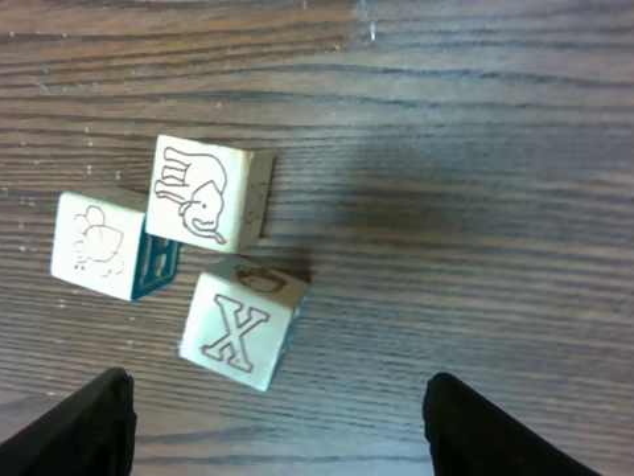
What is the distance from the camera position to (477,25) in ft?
0.438

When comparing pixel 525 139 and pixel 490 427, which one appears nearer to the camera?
pixel 490 427

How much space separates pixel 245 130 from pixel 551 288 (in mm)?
114

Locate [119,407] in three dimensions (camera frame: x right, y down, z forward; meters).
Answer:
(-0.039, 0.033, 0.082)

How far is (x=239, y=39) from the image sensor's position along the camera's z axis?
0.145 meters

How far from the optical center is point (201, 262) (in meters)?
0.159

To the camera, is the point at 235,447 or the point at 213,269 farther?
the point at 235,447

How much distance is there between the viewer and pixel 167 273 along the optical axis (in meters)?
0.154

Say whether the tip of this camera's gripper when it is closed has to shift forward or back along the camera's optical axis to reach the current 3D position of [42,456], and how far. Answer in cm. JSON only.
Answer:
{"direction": "back", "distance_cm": 3.8}

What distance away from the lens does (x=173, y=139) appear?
0.123 metres

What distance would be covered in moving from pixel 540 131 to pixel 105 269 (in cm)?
14.2

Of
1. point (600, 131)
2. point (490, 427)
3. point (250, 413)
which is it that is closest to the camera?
point (490, 427)

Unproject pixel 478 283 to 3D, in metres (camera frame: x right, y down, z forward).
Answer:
(0.053, 0.015, 0.144)

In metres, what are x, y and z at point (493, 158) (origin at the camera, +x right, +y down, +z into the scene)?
(0.055, -0.025, 0.138)

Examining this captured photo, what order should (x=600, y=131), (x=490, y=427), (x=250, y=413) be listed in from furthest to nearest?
(x=250, y=413)
(x=600, y=131)
(x=490, y=427)

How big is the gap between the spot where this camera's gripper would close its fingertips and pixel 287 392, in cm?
7.1

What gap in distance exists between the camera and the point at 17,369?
181mm

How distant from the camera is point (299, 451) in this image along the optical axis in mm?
164

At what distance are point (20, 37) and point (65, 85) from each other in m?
0.027

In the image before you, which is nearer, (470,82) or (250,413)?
(470,82)

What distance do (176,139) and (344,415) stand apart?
113 mm

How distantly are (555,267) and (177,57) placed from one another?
0.478 ft

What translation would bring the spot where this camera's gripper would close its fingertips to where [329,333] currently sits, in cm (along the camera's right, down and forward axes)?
(1.1, 0.0, 6.1)

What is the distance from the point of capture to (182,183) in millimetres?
124

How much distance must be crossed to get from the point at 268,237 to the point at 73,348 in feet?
0.328

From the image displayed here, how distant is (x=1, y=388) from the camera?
7.25 inches

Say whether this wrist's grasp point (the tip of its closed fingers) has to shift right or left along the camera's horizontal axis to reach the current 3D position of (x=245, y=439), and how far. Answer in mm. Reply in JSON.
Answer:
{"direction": "left", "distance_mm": 22}
